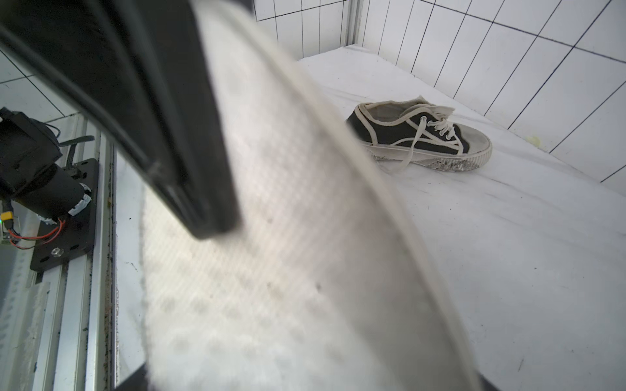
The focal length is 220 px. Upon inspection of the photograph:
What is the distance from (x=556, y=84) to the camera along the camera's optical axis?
0.36 meters

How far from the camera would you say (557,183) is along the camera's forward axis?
1.196 feet

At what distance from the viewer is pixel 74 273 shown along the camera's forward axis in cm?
29.1

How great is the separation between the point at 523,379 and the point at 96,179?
64.2 centimetres

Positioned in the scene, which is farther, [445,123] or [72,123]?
[72,123]

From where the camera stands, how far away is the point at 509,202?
13.62 inches

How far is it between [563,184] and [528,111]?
0.14 m

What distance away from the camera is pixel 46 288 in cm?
27.9

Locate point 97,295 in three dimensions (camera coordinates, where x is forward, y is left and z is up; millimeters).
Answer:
(273, 258, -116)

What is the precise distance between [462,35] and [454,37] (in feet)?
0.06

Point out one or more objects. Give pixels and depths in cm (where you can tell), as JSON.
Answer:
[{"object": "insole", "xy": [288, 270]}, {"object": "shoe", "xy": [420, 135], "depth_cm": 33.8}]

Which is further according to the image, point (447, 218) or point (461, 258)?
point (447, 218)

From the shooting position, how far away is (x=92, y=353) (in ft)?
0.78

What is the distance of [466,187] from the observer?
0.36 m

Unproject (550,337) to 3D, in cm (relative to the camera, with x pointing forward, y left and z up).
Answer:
(23.8, -26.8, -14.4)

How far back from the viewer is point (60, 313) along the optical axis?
0.26 m

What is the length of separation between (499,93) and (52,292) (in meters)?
0.79
